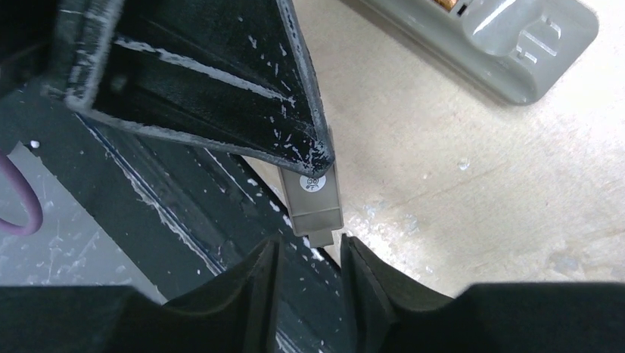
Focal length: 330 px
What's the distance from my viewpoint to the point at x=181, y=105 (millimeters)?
97 millimeters.
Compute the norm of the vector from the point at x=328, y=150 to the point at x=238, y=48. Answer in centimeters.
5 centimeters.
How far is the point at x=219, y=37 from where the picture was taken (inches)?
3 inches.
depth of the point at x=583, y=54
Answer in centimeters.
16 centimeters.
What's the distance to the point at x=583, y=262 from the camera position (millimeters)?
180 millimeters.
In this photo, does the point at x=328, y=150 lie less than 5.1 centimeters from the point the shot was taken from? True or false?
False.
